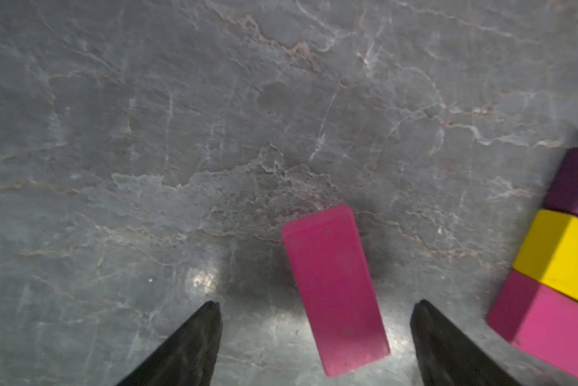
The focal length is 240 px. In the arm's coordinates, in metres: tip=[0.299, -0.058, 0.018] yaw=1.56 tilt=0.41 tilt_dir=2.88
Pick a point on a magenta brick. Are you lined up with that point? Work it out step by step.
Magenta brick: at (542, 322)
Going straight down, the gripper lands at: (314, 311)
Offset right in the image: about 0.098 m
Offset up in the image: about -0.008 m
Image right, in the arm's axes = (cos(yaw), sin(yaw)) = (cos(1.56), sin(1.56)) = (0.011, 1.000)
Image up, in the arm's axes = (-sin(yaw), cos(yaw)) = (-1.000, 0.011)
Move = offset right * image right + offset up * image up = 0.098 * (0.011, 1.000) + (-0.008) * (-1.000, 0.011) = (0.009, 0.098) m
New position = tip + move = (0.299, -0.058) + (0.009, 0.098) = (0.308, 0.040) m
Length of the move = sqrt(0.009^2 + 0.098^2) = 0.098 m
Lined up (within 0.02 m)? 0.098 >= 0.02, so no
